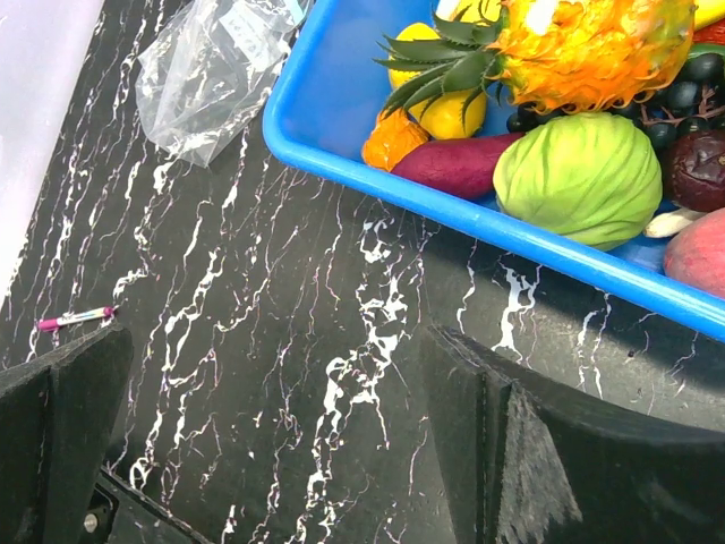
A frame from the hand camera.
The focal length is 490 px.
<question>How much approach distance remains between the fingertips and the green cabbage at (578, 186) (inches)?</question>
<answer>around 5.7 inches</answer>
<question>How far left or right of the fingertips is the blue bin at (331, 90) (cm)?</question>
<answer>right: 3.9 centimeters</answer>
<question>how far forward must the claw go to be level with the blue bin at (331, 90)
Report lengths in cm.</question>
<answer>around 30.1 centimeters</answer>
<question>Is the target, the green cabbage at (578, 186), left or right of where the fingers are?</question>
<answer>right</answer>
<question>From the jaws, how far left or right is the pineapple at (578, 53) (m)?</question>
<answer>right: 0.165 meters</answer>
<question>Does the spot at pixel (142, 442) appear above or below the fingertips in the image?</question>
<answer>below</answer>
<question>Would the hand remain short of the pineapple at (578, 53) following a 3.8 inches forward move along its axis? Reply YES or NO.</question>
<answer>YES</answer>
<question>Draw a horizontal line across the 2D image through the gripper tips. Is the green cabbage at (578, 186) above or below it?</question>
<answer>above</answer>
